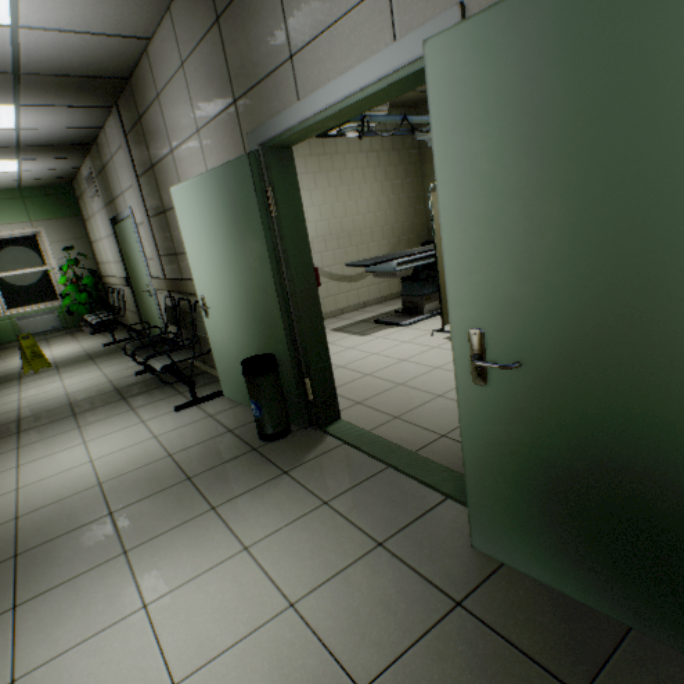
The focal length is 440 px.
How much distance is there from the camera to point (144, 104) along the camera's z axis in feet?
15.5

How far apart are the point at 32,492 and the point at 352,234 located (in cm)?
585

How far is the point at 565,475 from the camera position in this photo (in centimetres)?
152

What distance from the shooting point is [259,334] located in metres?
3.59

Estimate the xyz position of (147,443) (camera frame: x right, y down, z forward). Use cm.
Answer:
(-165, 87, 382)

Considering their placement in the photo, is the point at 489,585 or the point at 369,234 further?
the point at 369,234

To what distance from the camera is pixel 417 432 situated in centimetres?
319

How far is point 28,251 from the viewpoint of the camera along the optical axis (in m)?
10.4

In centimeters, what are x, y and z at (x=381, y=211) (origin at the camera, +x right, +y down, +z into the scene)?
(73, -234, 803)

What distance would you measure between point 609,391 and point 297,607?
1520mm

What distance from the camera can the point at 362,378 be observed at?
14.7 ft

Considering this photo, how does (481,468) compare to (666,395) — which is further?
(481,468)

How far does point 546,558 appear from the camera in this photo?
168 cm

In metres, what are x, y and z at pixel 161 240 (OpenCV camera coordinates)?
(-2.27, -1.27, 5.74)

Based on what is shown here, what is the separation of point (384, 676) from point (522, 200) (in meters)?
1.67

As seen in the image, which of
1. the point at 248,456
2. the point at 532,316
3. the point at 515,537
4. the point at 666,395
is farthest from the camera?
the point at 248,456

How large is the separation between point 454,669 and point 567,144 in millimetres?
1727

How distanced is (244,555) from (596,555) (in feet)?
5.29

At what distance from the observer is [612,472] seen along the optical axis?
1383mm

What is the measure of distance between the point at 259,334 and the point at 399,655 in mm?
2500

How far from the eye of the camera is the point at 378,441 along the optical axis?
3107 mm

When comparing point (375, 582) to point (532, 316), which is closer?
point (532, 316)

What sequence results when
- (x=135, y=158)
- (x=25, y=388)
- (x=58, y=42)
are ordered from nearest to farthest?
(x=58, y=42) < (x=135, y=158) < (x=25, y=388)
